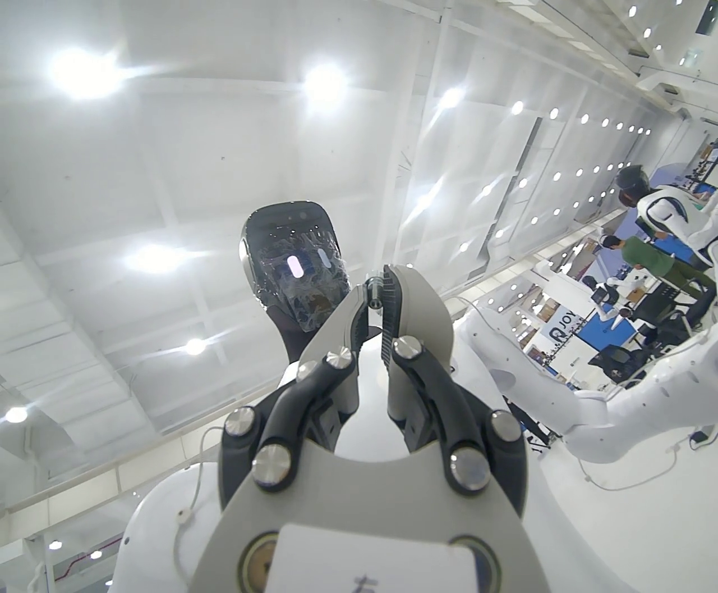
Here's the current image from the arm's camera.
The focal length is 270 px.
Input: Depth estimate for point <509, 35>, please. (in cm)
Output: 311.6 centimeters.
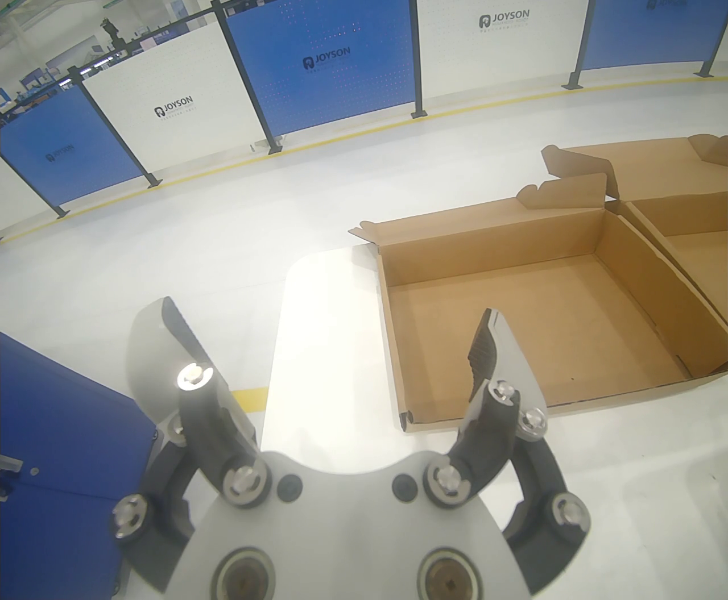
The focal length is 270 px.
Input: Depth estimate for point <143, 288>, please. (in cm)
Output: 184.9 centimeters.
